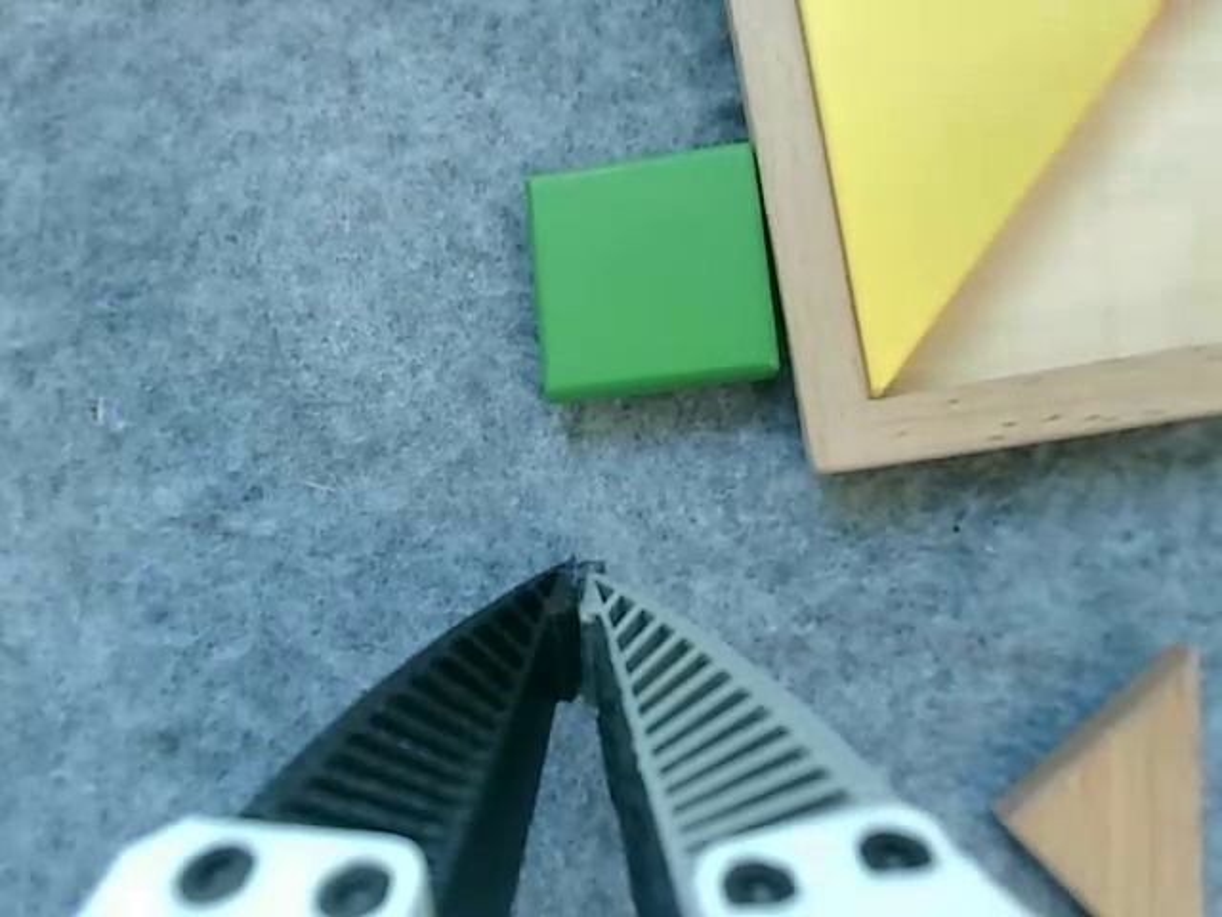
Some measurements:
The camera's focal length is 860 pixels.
Question: Can the hand, opened 65 mm, get around the green square?
Answer: Yes.

Question: Depth estimate for the green square, please. (Unit: mm)
Answer: The camera is 123 mm from the green square.

